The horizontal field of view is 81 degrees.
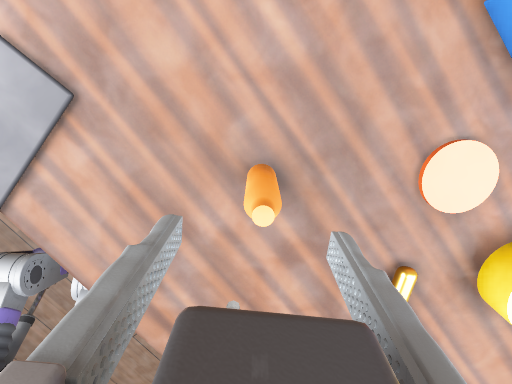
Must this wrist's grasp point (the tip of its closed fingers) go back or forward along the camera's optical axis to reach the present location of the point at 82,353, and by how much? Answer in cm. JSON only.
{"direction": "back", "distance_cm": 9.2}

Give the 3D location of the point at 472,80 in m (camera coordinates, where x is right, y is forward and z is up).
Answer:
(0.176, 0.246, 0.091)

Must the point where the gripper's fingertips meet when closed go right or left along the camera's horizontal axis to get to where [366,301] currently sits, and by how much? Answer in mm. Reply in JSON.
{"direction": "right", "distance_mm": 41}

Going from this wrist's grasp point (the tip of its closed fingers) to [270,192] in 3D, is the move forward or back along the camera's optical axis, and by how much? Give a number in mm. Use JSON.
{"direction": "forward", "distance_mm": 32}

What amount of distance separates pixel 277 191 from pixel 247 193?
2.0cm

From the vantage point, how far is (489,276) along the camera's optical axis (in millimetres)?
286

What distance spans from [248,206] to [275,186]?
1.05 inches

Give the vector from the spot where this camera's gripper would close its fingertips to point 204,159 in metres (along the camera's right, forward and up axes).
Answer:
(-0.045, 0.100, 0.054)

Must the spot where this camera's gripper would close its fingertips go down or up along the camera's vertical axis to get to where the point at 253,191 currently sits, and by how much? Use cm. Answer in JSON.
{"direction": "up", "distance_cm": 2.5}

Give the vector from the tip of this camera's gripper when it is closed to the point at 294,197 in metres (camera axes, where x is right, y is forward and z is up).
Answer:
(0.035, 0.110, 0.020)

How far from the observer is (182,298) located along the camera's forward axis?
0.310 metres

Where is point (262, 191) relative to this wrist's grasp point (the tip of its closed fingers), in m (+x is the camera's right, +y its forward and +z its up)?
(0.004, 0.031, 0.025)

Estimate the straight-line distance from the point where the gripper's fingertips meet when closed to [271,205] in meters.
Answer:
0.029

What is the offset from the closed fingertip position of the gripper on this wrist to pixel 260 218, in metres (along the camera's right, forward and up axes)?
(0.003, 0.017, 0.009)

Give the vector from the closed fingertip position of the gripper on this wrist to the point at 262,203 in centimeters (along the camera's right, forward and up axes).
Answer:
(0.4, 1.8, 1.8)

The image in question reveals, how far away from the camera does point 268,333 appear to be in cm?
4.3

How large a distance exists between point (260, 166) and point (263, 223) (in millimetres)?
83

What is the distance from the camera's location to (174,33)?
23.7cm

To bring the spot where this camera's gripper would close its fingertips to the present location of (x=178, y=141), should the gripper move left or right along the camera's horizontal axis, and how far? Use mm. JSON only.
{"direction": "left", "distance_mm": 67}

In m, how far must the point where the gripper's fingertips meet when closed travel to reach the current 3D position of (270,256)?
0.134
